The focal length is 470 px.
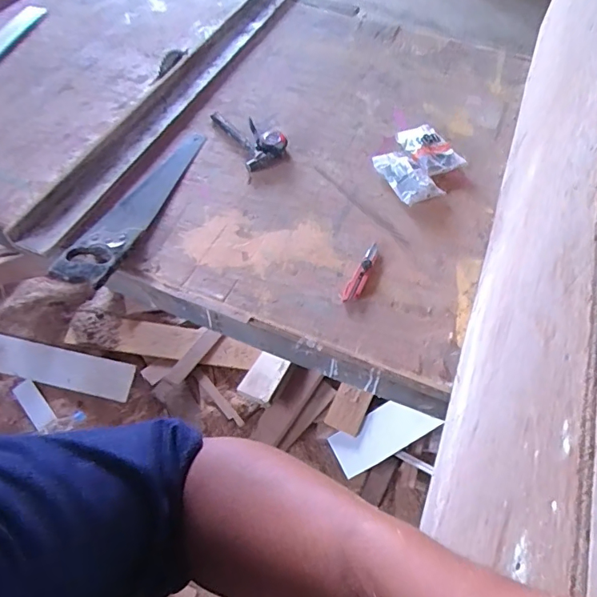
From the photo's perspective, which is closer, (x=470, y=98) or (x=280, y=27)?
(x=470, y=98)

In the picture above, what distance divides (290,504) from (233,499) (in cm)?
4.1

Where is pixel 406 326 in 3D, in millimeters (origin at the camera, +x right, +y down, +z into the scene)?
(211, 55, 913)

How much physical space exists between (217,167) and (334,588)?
3.678ft

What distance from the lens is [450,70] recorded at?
1.52 m

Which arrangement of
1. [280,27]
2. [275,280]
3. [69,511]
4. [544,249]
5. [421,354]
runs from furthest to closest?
1. [280,27]
2. [275,280]
3. [421,354]
4. [544,249]
5. [69,511]

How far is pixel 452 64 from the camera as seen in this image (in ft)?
5.05

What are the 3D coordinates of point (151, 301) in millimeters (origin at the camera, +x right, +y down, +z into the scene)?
(-331, 6, 1058)

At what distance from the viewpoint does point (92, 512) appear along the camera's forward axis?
9.99 inches

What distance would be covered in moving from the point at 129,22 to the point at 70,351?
46.99 inches

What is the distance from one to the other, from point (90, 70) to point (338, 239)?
3.476 feet

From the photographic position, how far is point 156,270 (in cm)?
99.3

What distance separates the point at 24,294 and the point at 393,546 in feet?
6.63

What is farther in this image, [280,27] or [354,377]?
[280,27]

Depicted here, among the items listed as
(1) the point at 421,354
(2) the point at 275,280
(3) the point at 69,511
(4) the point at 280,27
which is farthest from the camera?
(4) the point at 280,27

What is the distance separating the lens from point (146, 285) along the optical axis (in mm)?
1008

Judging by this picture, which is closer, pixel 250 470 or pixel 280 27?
pixel 250 470

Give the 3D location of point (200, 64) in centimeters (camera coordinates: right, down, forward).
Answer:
(-29.5, -70.4, 141.2)

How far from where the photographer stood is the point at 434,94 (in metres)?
1.46

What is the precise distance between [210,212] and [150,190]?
168mm

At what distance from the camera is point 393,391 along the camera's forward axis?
92.9 centimetres

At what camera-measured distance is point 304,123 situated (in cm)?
133.1

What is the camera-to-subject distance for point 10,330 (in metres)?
1.82
